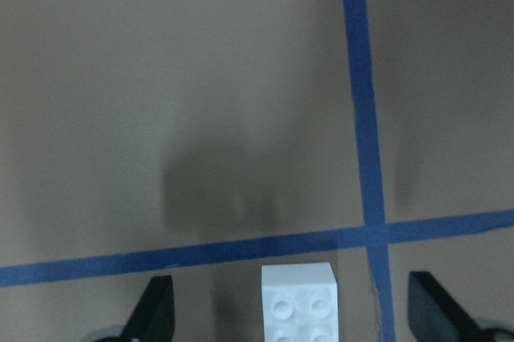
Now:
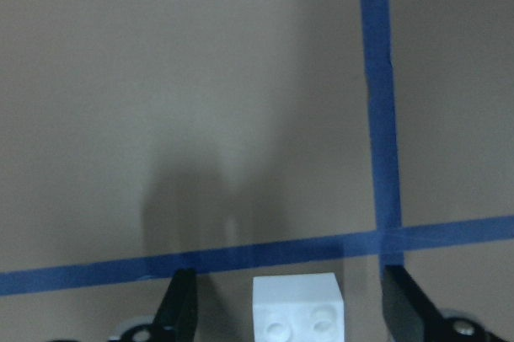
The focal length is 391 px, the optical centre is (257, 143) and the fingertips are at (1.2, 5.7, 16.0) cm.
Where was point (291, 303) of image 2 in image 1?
[293, 286]
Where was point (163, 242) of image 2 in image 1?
[185, 235]
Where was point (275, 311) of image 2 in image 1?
[280, 292]
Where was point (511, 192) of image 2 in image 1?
[476, 194]
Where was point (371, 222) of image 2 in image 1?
[359, 219]
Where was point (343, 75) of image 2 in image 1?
[334, 98]
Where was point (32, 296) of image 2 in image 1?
[75, 283]
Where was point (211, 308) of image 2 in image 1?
[227, 292]
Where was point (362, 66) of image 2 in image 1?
[349, 90]
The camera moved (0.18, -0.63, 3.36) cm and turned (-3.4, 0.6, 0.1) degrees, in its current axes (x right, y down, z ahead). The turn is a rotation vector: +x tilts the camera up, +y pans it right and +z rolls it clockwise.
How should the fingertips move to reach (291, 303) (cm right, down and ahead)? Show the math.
In image 1: (293, 286)
Lens distortion: small
Without the rotation = (293, 286) rotated by (3.4, -0.6, -0.1) degrees = (288, 260)
Disparity in y = 260 − 303 = -43 px
Pixels from centre = 260 − 143 = 117 px
Depth = (focal length × move down − pixels from centre × move ahead) ÷ disparity = (391 × (-0.63) − 117 × 3.36) ÷ (-43) = (-246.33 − 393.12) ÷ (-43) = -639.45 ÷ (-43) = 14.9 cm
Right of the camera = (x − centre x) × depth ÷ focal length = (291 − 257) × 14.9 ÷ 391 = 1.3 cm
Down from the camera = (y − centre y) × depth ÷ focal length = (303 − 143) × 14.9 ÷ 391 = 6.1 cm
Offset = (right, down, depth) − fingertips = (1.3, 6.1, 14.9) − (1.2, 5.7, 16.0) = (0.1, 0.4, -1.1) cm
Would closing now pinch that exact spot? yes
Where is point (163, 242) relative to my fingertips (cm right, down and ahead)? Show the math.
In image 1: (185, 235)
Lens distortion: small
Without the rotation = (185, 235) rotated by (3.4, -0.6, -0.1) degrees = (182, 211)
Disparity in y = 211 − 242 = -31 px
Pixels from centre = 211 − 143 = 68 px
Depth = (focal length × move down − pixels from centre × move ahead) ÷ disparity = (391 × (-0.63) − 68 × 3.36) ÷ (-31) = (-246.33 − 228.48) ÷ (-31) = -474.81 ÷ (-31) = 15.3 cm
Right of the camera = (x − centre x) × depth ÷ focal length = (163 − 257) × 15.3 ÷ 391 = -3.7 cm
Down from the camera = (y − centre y) × depth ÷ focal length = (242 − 143) × 15.3 ÷ 391 = 3.9 cm
Offset = (right, down, depth) − fingertips = (-3.7, 3.9, 15.3) − (1.2, 5.7, 16.0) = (-4.9, -1.8, -0.7) cm
Would closing now pinch that exact spot? no
